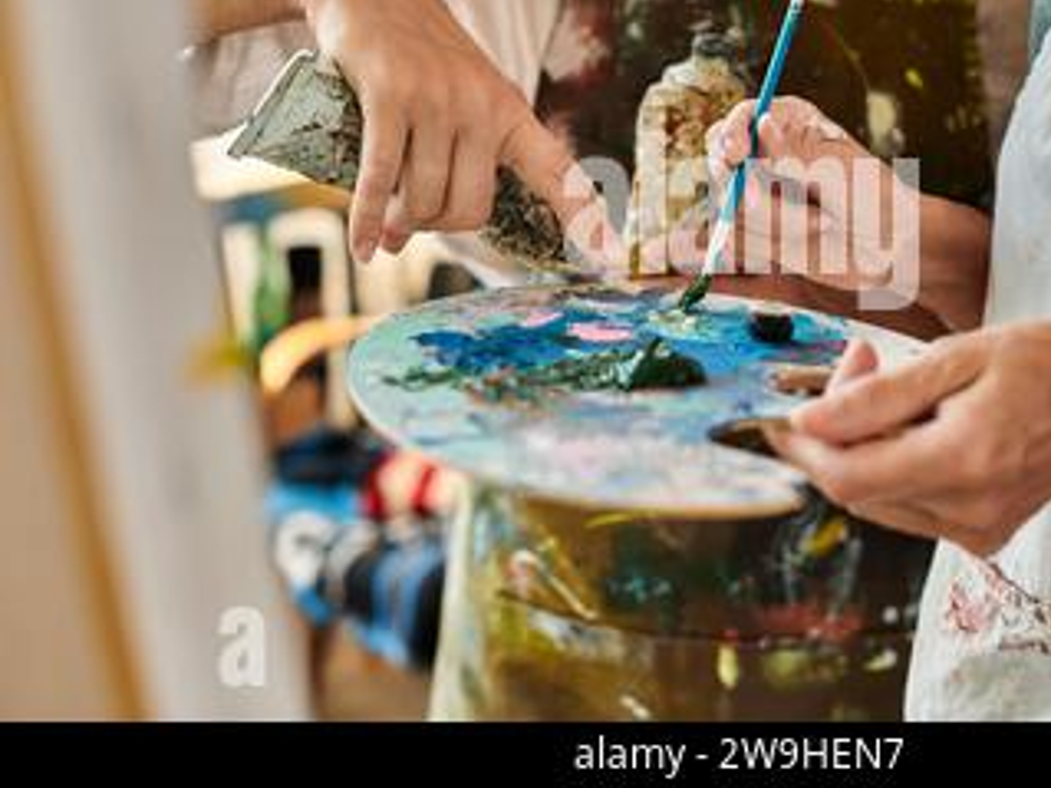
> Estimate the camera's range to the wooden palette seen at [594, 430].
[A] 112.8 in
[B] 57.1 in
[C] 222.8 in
[B] 57.1 in
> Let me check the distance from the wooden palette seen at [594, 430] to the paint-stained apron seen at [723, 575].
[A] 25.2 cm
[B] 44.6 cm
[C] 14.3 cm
[B] 44.6 cm
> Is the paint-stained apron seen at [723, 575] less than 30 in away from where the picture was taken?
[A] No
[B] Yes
[A] No
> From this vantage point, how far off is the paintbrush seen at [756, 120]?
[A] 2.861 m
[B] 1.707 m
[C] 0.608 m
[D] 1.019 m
[B] 1.707 m
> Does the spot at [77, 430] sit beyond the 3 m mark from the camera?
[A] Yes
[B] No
[B] No
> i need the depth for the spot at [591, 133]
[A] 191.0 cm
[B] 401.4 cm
[A] 191.0 cm
